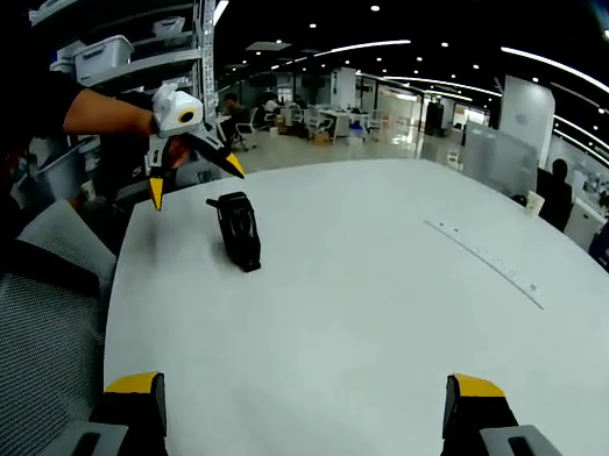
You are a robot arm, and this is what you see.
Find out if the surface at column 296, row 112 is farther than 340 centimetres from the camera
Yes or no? yes
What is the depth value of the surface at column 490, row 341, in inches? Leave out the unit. 8.4
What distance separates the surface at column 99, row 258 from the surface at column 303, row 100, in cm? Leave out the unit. 600.6
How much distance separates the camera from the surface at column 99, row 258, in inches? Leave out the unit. 12.4
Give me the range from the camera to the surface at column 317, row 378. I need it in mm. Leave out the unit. 197
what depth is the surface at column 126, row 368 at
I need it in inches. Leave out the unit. 7.2
